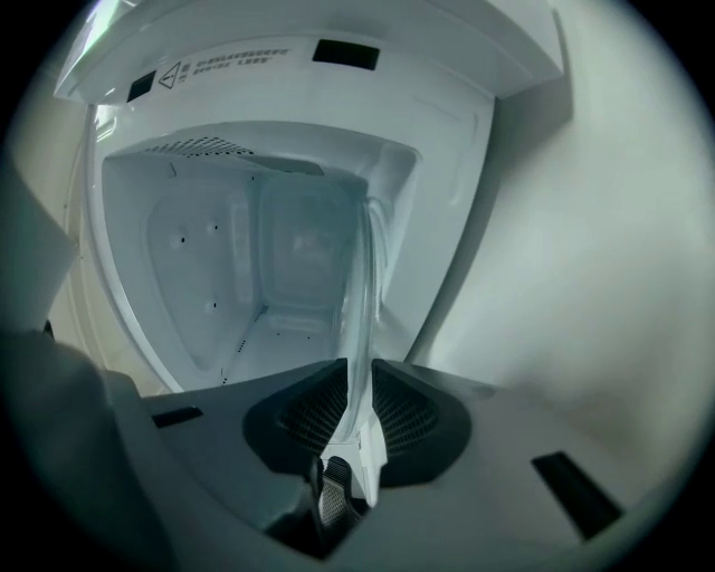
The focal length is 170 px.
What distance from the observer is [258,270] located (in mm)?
319

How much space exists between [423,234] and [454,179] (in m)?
0.025

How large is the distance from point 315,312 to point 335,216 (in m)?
0.217

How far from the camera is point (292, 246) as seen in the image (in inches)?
12.50

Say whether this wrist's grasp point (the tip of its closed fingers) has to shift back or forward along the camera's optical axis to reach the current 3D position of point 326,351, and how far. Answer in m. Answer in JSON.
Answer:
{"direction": "forward", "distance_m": 0.206}

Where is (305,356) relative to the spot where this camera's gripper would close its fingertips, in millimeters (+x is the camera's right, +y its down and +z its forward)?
(-95, 89, 190)

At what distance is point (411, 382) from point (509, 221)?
8.9 centimetres

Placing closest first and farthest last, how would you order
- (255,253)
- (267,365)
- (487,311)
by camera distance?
(487,311), (267,365), (255,253)

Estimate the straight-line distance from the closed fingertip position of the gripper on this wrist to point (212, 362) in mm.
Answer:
218

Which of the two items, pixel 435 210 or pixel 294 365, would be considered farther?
pixel 294 365

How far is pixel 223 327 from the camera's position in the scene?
0.225 m

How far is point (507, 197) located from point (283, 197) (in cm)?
31.0

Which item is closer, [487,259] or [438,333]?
[487,259]

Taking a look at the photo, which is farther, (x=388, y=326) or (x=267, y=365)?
(x=267, y=365)

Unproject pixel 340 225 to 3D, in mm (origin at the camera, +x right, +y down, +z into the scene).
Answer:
(-36, -104, 302)

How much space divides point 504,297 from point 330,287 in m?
0.325

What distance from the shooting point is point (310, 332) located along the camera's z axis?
1.156ft

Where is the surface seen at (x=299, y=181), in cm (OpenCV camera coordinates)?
(-9.4, -15.7, 23.6)

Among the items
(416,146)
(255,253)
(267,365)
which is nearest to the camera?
(416,146)

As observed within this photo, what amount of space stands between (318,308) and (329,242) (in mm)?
155

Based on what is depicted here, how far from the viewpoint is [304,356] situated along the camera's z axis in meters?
0.296

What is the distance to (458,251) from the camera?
0.092 metres

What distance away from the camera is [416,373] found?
8.3 centimetres

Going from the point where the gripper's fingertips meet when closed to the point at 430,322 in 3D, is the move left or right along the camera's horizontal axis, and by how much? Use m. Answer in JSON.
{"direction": "right", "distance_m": 0.056}

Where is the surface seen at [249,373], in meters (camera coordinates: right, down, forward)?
(-0.175, 0.147, 0.223)

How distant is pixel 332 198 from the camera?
274 mm

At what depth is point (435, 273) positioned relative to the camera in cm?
7.4
